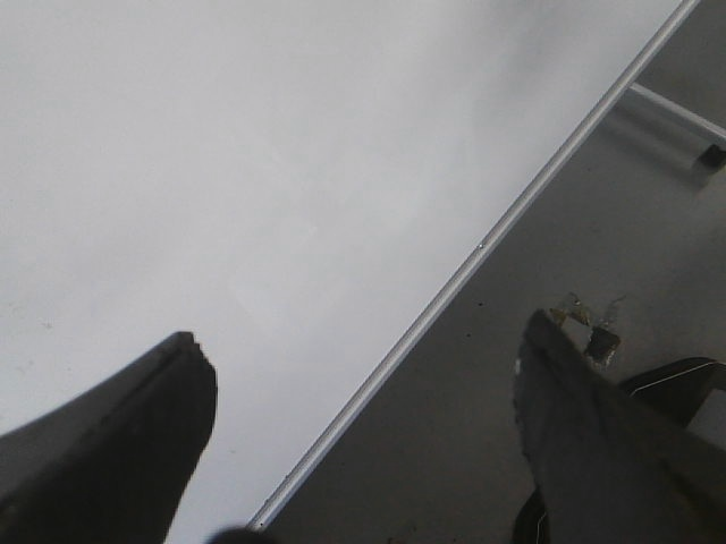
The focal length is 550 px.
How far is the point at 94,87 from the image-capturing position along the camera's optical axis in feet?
0.893

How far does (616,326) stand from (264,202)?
96.6 cm

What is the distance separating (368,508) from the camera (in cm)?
107.9

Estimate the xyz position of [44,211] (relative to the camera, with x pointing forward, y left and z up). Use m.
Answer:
(0.277, 0.158, 0.018)

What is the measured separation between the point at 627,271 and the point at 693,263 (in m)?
0.125

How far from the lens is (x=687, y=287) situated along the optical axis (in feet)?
3.638

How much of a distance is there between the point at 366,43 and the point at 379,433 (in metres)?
0.925

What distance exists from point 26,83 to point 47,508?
248 mm

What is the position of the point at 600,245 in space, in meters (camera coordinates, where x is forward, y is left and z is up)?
(1.170, -0.495, 0.003)

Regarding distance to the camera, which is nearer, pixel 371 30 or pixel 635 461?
pixel 635 461

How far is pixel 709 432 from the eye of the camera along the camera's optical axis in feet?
2.523

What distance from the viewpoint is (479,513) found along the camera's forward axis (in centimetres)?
103.9

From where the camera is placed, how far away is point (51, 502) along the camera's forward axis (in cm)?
6.6

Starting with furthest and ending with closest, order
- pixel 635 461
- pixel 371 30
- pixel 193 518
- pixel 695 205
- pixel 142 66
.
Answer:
pixel 695 205, pixel 193 518, pixel 371 30, pixel 142 66, pixel 635 461

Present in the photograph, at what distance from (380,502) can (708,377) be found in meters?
0.620

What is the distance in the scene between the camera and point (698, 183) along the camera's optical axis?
117.9 cm

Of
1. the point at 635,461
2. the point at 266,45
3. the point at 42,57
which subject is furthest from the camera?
the point at 266,45

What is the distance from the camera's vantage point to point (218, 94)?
1.004 ft

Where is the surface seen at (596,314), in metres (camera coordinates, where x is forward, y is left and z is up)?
(1.122, -0.466, -0.136)

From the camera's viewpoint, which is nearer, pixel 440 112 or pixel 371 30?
pixel 371 30

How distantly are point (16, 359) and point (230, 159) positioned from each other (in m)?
0.153

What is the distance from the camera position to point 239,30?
301 millimetres

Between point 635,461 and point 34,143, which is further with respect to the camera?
point 34,143
